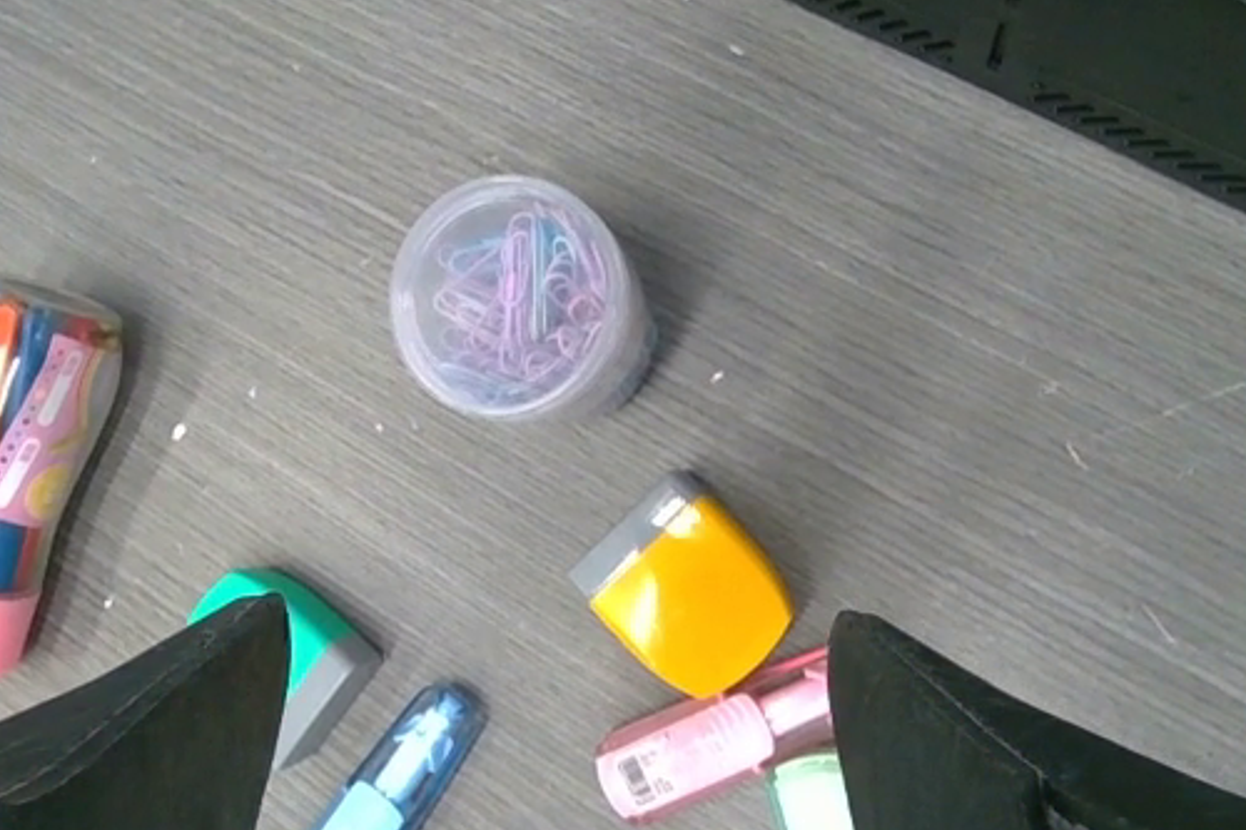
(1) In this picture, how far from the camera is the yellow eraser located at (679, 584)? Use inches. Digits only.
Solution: 11.2
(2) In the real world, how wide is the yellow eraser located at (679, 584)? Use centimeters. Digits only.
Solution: 5.2
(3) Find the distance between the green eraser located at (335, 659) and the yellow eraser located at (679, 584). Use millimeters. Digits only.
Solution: 104
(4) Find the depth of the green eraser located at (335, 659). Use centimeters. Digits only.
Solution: 31.2
